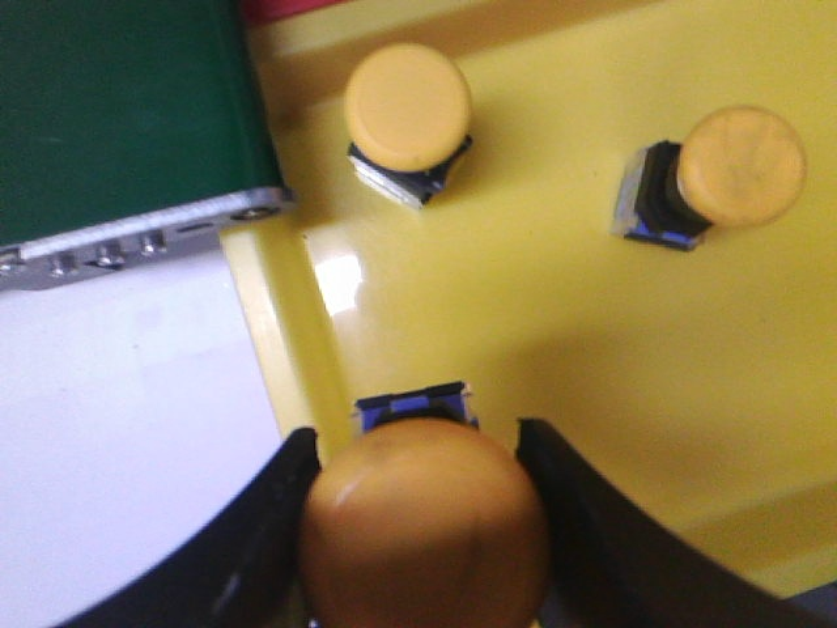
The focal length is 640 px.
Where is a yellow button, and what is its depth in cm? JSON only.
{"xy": [408, 97], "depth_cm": 18.8}
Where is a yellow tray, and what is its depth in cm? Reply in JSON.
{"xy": [684, 366], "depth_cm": 26.3}
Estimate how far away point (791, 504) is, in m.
0.259
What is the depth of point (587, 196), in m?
0.265
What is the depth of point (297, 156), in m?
0.264
